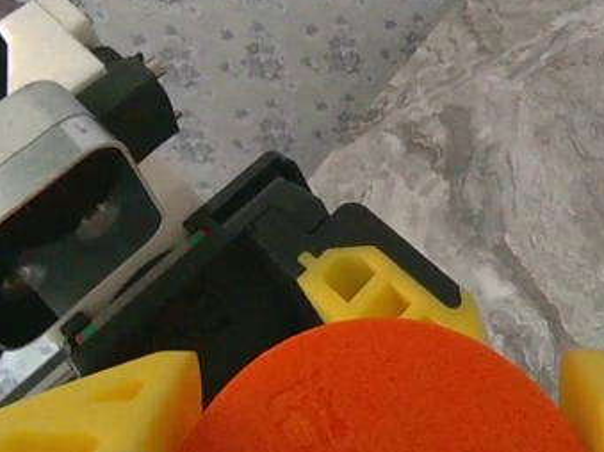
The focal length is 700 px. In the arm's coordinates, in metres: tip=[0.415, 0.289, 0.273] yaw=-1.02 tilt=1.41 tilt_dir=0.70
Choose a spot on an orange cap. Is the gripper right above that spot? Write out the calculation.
Orange cap: at (378, 445)
Going straight down, the gripper lands at: (379, 386)
Error right in the picture ≈ 0.003 m
Error up in the picture ≈ -0.010 m
Picture right, in the arm's axes = (cos(yaw), sin(yaw)) = (cos(-1.02), sin(-1.02)) = (0.523, -0.852)
Picture up, in the arm's axes = (-sin(yaw), cos(yaw)) = (0.852, 0.523)
Move = error right · picture right + error up · picture up = 0.003 · (0.523, -0.852) + (-0.010) · (0.852, 0.523) = (-0.007, -0.008) m
Goal = tip + move = (0.415, 0.289) + (-0.007, -0.008) = (0.408, 0.281) m
Length of the move = √((-0.007)² + (-0.008)²) = 0.011 m
Lined up (within 0.02 m)? 0.011 < 0.02, so yes
